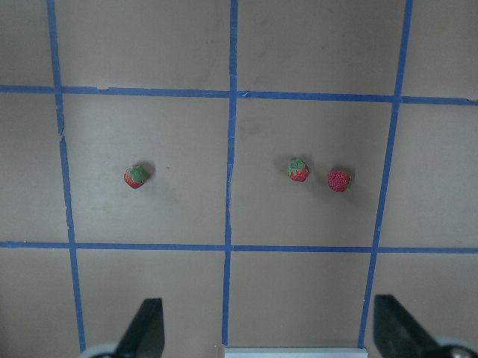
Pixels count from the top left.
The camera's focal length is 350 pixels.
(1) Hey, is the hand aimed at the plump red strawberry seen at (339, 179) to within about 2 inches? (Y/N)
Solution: N
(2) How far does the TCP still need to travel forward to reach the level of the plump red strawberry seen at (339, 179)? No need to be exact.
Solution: 14 inches
